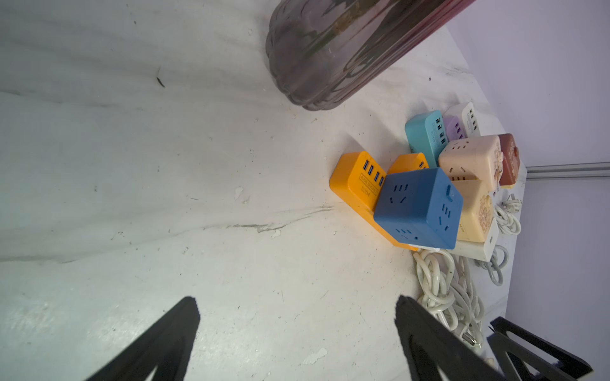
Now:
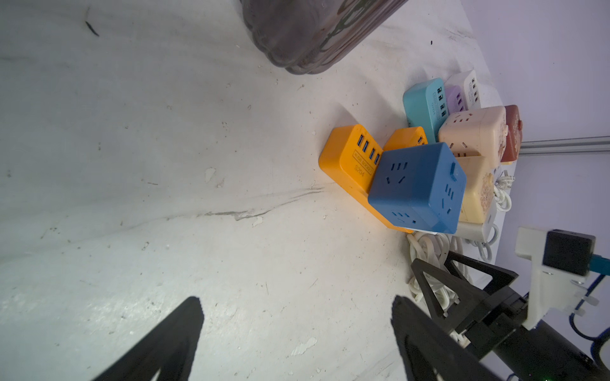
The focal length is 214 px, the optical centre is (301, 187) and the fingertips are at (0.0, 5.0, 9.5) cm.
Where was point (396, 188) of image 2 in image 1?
[398, 207]
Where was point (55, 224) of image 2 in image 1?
[122, 229]
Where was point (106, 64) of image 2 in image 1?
[167, 107]
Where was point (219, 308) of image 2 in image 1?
[241, 310]
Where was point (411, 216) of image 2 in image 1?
[413, 232]
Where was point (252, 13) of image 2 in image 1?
[278, 67]
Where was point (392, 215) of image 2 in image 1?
[396, 232]
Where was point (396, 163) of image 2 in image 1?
[398, 185]
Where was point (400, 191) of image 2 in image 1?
[401, 210]
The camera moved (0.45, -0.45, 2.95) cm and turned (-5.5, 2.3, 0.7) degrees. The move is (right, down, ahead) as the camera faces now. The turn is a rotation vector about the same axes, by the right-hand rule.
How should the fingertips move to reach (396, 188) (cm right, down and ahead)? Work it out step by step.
Same point in image 1: (398, 207)
Lens distortion: small
With the camera's turn undone = (398, 207) rotated by (5.5, -2.3, -0.7) degrees = (388, 185)
Shift in x = 388 − 396 = -8 px, too small to triangulate
Depth ≈ 19.8 cm
Right of the camera = (x − centre x) × depth ÷ focal length = (396 − 301) × 19.8 ÷ 214 = 8.8 cm
Down from the camera = (y − centre y) × depth ÷ focal length = (188 − 187) × 19.8 ÷ 214 = 0.1 cm
From the fingertips = (right, down, depth) − fingertips = (8.8, 0.1, 19.8) − (0.0, 5.0, 9.5) = (8.8, -4.9, 10.3) cm
Would the fingertips close on that exact spot? no
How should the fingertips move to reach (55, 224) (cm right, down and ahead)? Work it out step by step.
Same point in image 1: (122, 229)
Lens distortion: small
With the camera's turn undone = (122, 229) rotated by (5.5, -2.3, -0.7) degrees = (110, 211)
Shift in x = 110 − 55 = 55 px
Pixels from centre = 110 − 301 = -191 px
Depth = (focal length × move right − pixels from centre × move ahead) ÷ shift = (214 × 0.45 − (-191) × 2.95) ÷ 55 = (96.3 − (-563.45)) ÷ 55 = 659.75 ÷ 55 = 12.0 cm
Right of the camera ≈ -13.9 cm
Down from the camera ≈ 1.9 cm
From the fingertips = (right, down, depth) − fingertips = (-13.9, 1.9, 12.0) − (0.0, 5.0, 9.5) = (-13.9, -3.1, 2.5) cm
Would the fingertips close on that exact spot? no
